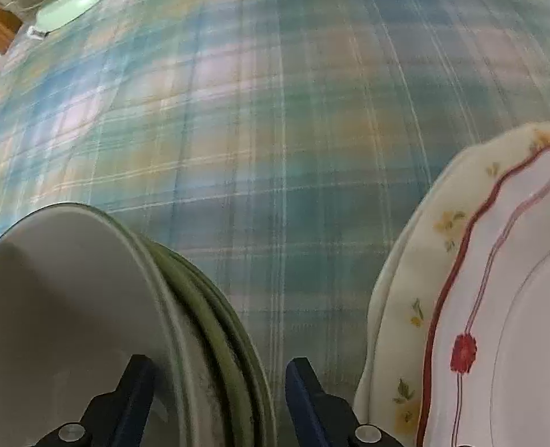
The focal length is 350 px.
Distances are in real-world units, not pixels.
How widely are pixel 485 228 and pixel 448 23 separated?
18.2 cm

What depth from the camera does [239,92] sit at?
0.685ft

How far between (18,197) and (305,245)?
23.6 cm

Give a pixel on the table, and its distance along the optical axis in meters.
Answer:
(251, 85), 0.209 meters

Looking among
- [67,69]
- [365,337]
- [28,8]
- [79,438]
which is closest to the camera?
[79,438]

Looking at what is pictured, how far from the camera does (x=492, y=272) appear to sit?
0.10 m

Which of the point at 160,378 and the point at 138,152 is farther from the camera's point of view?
the point at 138,152

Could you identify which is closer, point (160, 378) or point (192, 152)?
point (160, 378)

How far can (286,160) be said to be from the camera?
0.601 ft

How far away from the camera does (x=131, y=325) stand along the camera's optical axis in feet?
0.36

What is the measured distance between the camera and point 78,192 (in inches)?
8.44

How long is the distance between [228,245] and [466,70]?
180 mm

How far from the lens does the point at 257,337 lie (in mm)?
153

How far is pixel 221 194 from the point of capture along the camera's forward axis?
0.18m

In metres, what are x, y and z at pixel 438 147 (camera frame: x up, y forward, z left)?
(0.042, 0.167, -0.086)

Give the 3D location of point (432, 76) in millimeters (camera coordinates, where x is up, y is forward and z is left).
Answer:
(90, 183, -96)

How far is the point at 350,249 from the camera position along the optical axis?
0.16 meters
